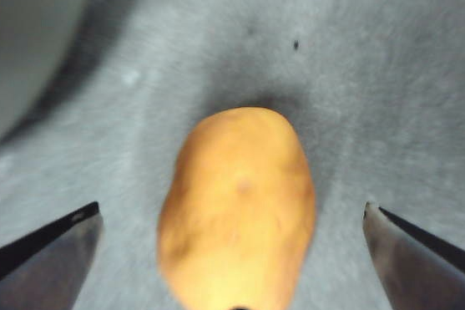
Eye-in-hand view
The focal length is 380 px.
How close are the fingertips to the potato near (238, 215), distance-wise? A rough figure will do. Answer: 3 mm
